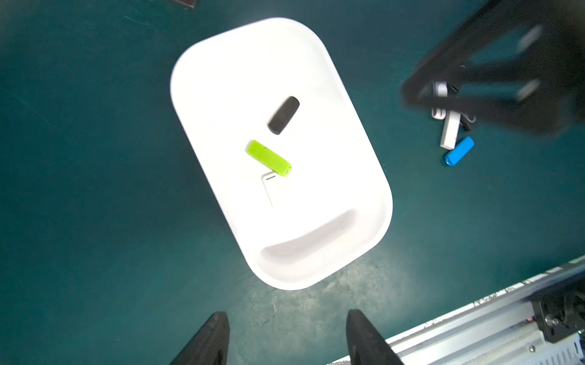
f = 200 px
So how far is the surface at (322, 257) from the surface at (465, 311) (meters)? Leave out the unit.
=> 0.241
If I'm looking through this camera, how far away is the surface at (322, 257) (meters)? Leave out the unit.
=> 0.229
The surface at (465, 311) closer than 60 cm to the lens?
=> yes
